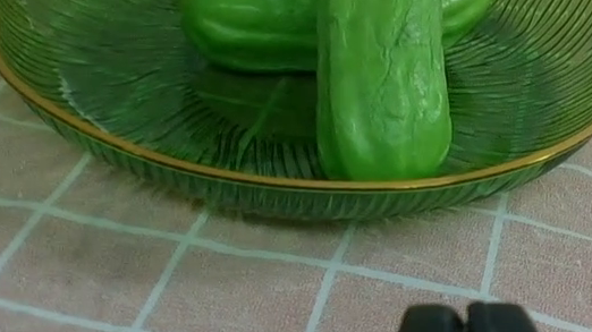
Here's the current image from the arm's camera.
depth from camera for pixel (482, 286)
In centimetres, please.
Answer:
32.3 centimetres.
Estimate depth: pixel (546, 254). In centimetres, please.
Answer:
Roughly 33.6 centimetres.
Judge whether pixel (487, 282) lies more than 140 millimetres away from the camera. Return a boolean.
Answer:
True
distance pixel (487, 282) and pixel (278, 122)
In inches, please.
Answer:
Just about 4.2 inches.
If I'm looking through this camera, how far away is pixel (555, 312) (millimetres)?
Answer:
Pixel (555, 312) sits about 316 millimetres away.
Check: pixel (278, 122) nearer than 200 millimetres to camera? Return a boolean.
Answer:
False
